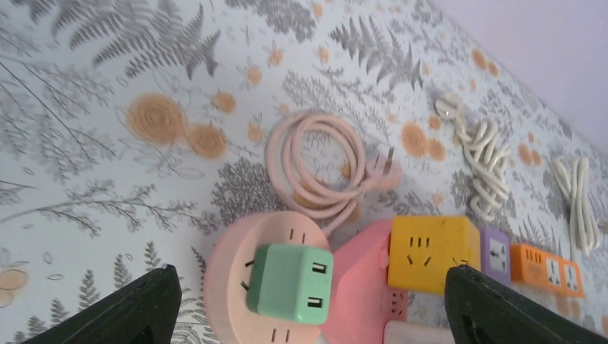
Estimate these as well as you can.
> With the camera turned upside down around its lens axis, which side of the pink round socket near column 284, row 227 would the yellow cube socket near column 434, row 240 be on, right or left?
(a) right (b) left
b
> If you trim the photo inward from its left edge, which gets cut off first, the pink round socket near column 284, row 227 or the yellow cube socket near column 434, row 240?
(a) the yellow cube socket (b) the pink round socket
b
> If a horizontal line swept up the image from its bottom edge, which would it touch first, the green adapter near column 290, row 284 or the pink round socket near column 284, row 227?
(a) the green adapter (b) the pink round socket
a
